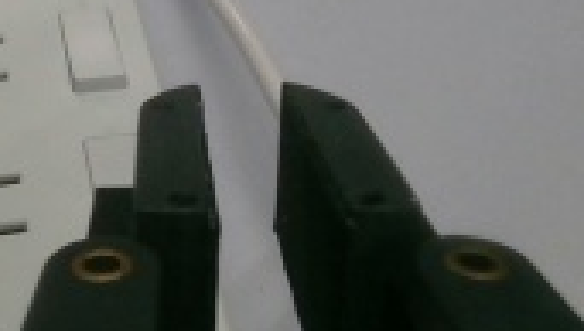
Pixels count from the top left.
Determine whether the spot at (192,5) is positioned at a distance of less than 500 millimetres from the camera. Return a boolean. True
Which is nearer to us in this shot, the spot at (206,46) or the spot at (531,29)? The spot at (206,46).
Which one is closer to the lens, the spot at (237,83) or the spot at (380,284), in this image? The spot at (380,284).
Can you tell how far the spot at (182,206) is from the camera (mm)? 79 millimetres.
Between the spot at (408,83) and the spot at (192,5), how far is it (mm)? 73 millimetres.
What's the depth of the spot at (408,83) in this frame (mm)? 241 millimetres.
